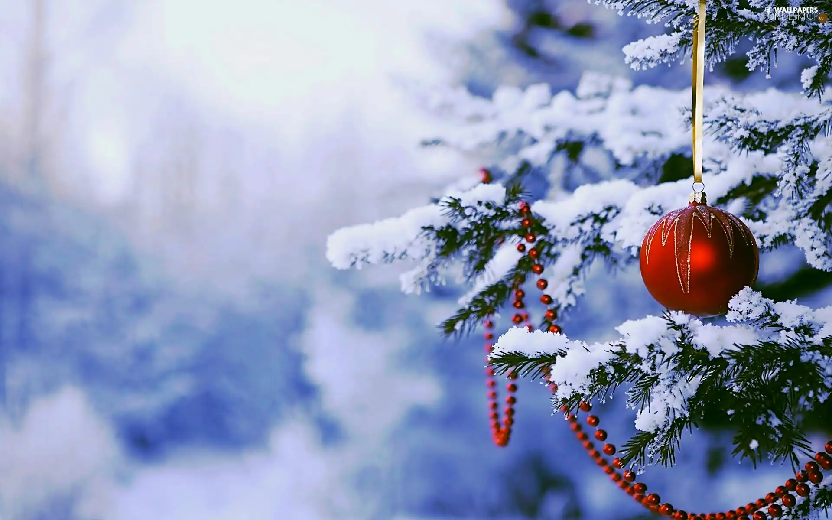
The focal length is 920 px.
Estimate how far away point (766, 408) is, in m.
0.492
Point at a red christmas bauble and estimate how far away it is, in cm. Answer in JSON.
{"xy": [698, 260], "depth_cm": 53.6}
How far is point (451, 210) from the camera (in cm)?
65.0
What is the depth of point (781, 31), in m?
0.557
